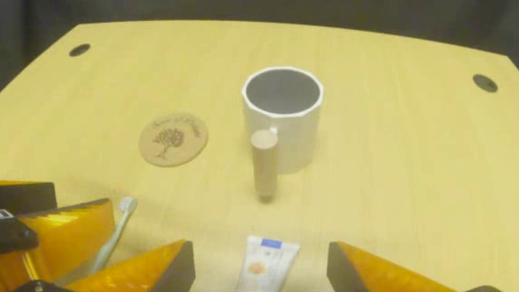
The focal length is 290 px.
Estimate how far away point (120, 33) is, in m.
0.598
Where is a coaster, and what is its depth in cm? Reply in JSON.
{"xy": [173, 138], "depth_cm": 34.8}
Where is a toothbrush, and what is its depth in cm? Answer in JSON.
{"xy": [129, 202], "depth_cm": 27.8}
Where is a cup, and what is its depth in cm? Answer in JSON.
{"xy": [282, 91], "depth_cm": 31.1}
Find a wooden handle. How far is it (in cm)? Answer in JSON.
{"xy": [265, 147], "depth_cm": 21.6}
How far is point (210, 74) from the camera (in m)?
0.456
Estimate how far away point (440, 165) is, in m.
0.303
